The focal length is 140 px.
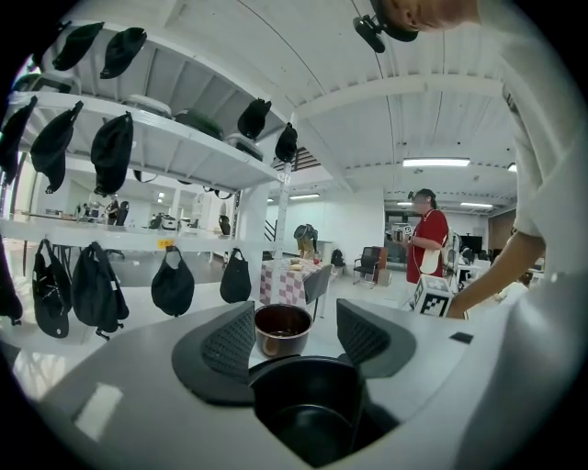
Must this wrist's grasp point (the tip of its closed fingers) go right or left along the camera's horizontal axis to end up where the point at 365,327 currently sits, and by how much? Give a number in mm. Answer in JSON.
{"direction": "right", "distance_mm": 26}

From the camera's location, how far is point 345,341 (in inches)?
2.85

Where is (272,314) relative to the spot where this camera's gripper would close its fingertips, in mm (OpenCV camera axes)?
(-109, 288, 416)

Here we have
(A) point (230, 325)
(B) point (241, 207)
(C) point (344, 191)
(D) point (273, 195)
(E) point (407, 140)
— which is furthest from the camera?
(D) point (273, 195)

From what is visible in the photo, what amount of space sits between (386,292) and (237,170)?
3.563 meters

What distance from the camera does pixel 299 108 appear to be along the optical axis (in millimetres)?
1583

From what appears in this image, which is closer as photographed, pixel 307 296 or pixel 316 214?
pixel 307 296

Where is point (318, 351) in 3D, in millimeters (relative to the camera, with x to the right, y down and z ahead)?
(82, 450, 429)

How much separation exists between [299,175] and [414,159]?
3101 millimetres

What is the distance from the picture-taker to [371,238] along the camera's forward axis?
3.891m

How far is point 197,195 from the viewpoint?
166.59 inches

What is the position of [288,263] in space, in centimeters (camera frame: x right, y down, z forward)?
(-9.8, 35.4, 155.0)

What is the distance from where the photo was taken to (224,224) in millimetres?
2486

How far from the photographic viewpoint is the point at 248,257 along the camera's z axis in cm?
118.9

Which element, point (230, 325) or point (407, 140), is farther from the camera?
point (407, 140)

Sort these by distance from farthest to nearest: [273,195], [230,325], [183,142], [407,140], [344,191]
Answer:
1. [273,195]
2. [344,191]
3. [407,140]
4. [183,142]
5. [230,325]

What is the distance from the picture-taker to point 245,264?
0.583 m

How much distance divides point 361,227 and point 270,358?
14.035ft

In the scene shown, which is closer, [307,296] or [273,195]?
[307,296]

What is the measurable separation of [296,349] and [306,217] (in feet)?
15.322

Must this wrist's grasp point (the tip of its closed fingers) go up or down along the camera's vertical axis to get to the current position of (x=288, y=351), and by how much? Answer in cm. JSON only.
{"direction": "down", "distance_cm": 32.4}

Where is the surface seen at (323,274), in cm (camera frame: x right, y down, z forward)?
(30.6, 46.6, 151.3)

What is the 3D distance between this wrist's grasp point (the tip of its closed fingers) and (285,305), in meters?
0.516

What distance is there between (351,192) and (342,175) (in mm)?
1157

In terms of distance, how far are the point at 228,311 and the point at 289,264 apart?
145.9 centimetres

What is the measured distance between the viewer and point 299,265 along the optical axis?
1420 mm

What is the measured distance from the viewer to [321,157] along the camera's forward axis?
2.512m
